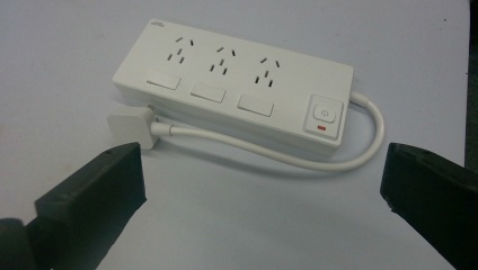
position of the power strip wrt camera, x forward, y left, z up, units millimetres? (216, -28, 39)
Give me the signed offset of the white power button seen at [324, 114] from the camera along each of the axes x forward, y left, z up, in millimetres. (202, -71, 18)
